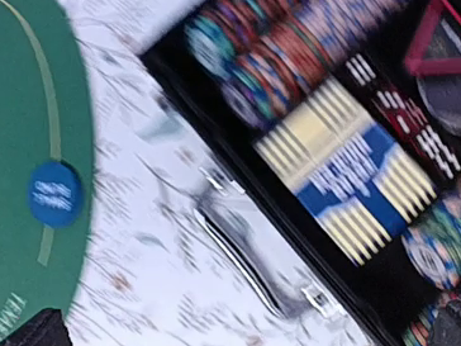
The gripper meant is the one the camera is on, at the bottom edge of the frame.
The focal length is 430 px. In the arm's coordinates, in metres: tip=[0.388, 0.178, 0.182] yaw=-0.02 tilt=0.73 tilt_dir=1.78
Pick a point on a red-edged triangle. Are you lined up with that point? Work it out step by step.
Red-edged triangle: at (443, 47)
Where the gripper would land if lowered straight down: (305, 268)
Offset right in the picture ≈ 0.095 m
Offset up in the picture ≈ 0.129 m
Picture right, in the arm's axes = (cos(yaw), sin(yaw)) = (cos(-0.02), sin(-0.02)) = (1.000, -0.020)
Picture up, in the arm's axes = (-sin(yaw), cos(yaw)) = (0.020, 1.000)
Move = offset right × picture right + offset up × picture up = 0.095 × (1.000, -0.020) + 0.129 × (0.020, 1.000) = (0.098, 0.127) m
Goal = tip + move = (0.388, 0.178) + (0.098, 0.127) = (0.486, 0.305) m
Distance to move = √(0.098² + 0.127²) = 0.160 m
Lined up (within 0.02 m)? 0.160 ≥ 0.02, so no
